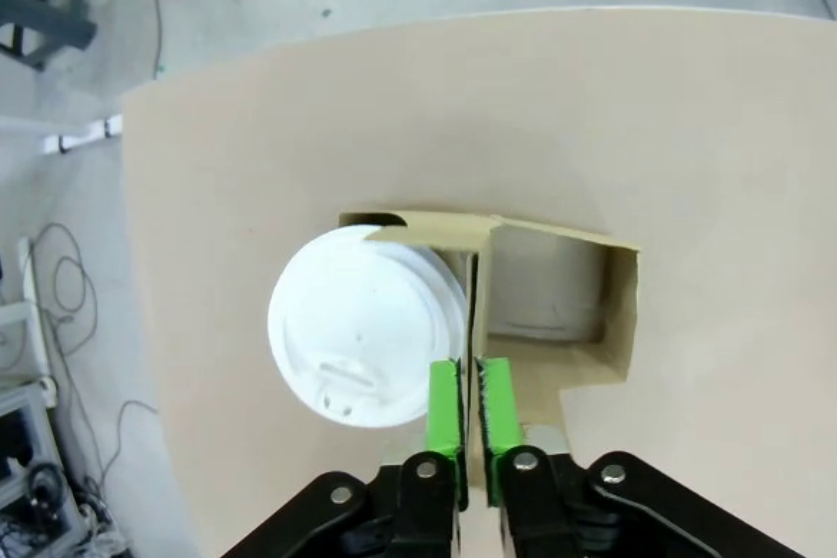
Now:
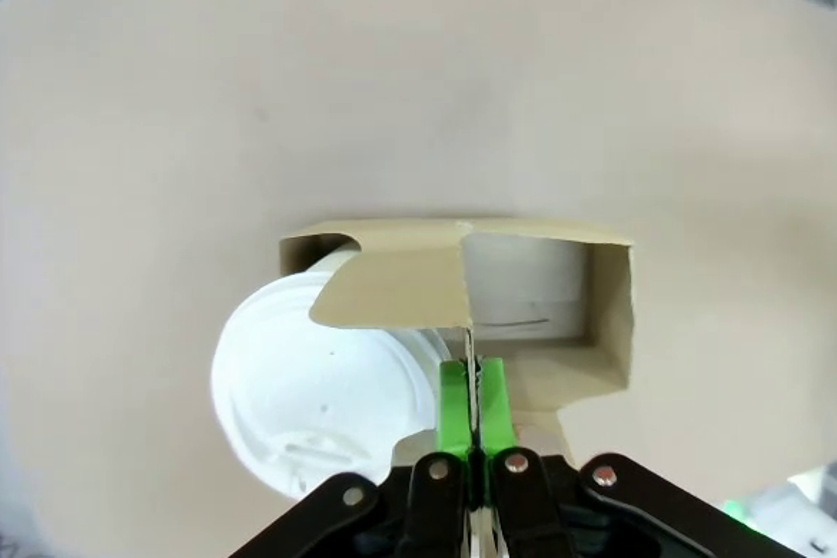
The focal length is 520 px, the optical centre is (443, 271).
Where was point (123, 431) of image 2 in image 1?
hidden
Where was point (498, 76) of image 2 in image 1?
[745, 182]
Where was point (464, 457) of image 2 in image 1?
on the gripper
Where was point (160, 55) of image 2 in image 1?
[363, 164]
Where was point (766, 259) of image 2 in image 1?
out of view
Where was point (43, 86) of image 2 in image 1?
[215, 196]
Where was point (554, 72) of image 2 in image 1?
[796, 172]
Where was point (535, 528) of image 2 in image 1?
on the gripper
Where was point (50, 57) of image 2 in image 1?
[218, 162]
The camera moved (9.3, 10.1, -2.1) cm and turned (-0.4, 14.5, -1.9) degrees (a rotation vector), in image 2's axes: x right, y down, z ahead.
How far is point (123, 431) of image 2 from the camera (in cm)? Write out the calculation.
Same point in image 1: hidden, so can't triangulate
Depth by eye ≈ 40.7 cm
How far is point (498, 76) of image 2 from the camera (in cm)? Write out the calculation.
Same point in image 1: (745, 182)
Lens distortion: too large to triangulate
Depth by eye ≈ 42.2 cm
